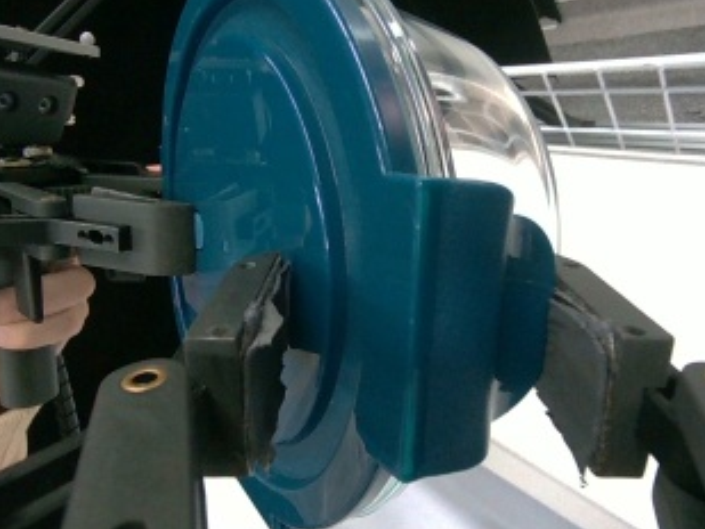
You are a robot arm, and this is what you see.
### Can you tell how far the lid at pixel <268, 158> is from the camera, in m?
~0.107 m

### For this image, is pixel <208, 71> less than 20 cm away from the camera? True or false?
True

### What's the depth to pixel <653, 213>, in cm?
~41.1 cm

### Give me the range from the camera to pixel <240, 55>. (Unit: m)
~0.116 m

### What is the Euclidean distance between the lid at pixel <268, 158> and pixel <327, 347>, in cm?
~4.4 cm

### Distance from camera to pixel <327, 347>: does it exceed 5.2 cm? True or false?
True

